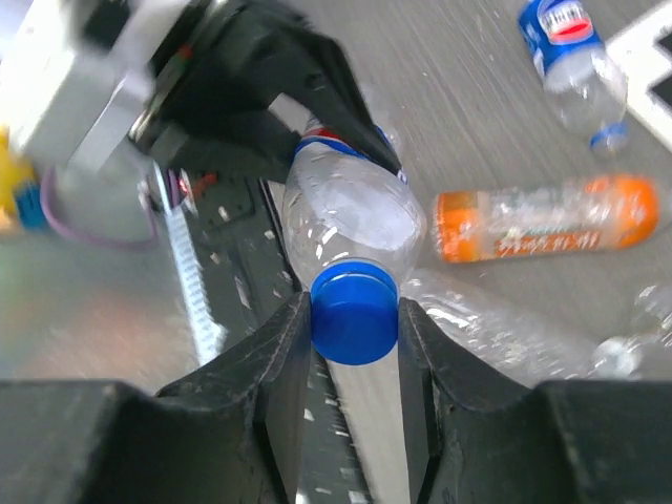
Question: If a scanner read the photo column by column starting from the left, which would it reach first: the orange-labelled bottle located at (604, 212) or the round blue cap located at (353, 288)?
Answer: The round blue cap

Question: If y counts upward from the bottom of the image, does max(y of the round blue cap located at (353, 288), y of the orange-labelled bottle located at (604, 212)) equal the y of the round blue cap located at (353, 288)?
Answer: No

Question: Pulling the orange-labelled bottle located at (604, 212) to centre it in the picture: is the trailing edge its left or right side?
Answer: Right

